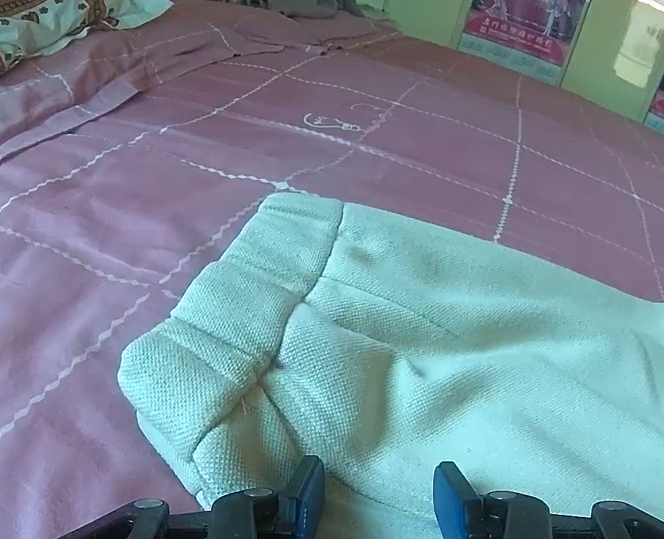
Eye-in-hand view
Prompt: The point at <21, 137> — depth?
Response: 37.8 centimetres or so.

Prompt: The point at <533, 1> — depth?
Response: 161.4 centimetres or so.

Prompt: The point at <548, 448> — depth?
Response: 15.3 centimetres or so.

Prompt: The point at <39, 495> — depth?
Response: 13.5 centimetres or so.

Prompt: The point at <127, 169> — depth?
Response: 34.9 centimetres or so.

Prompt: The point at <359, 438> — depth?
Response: 14.8 centimetres or so.

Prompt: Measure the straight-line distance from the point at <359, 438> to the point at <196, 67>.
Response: Straight line: 59.2 centimetres.

